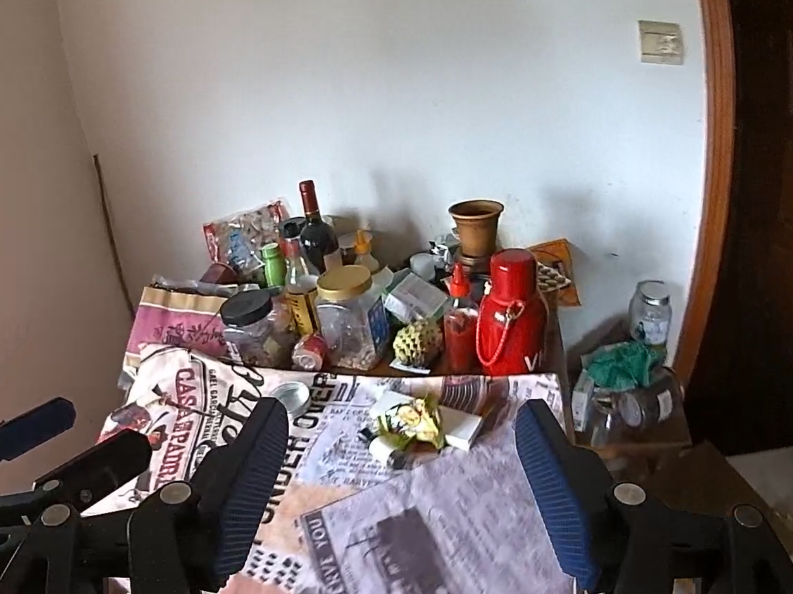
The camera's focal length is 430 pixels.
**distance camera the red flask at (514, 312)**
about 552 mm

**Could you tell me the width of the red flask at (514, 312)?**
about 94 mm

